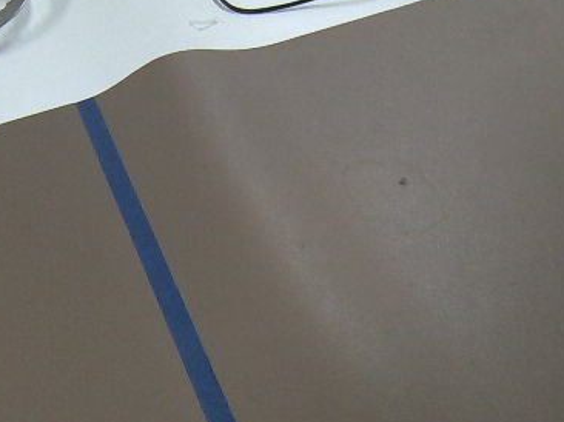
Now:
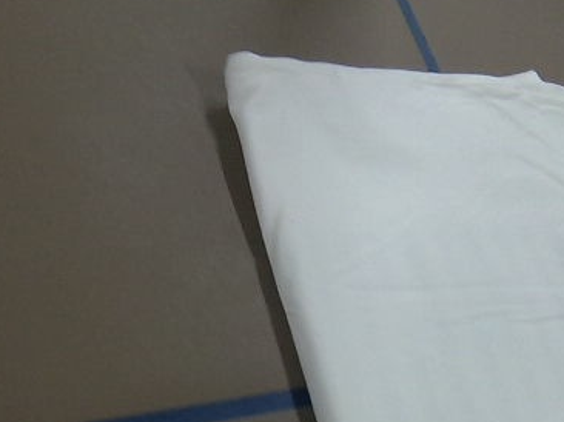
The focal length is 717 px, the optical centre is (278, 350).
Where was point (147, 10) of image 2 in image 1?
out of view
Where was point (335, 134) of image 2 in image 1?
out of view
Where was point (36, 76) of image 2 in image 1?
[508, 306]
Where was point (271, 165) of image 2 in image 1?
out of view
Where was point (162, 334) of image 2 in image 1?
out of view
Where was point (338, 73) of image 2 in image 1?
out of view
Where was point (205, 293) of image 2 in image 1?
out of view
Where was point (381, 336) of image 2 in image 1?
out of view
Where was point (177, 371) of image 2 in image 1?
out of view
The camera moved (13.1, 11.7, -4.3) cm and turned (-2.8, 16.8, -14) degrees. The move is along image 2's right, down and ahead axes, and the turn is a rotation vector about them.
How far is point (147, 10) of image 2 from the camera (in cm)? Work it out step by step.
Same point in image 1: out of view, so can't triangulate
Depth ≈ 40.6 cm
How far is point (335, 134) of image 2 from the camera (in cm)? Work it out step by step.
Same point in image 1: out of view, so can't triangulate
Depth ≈ 41.2 cm
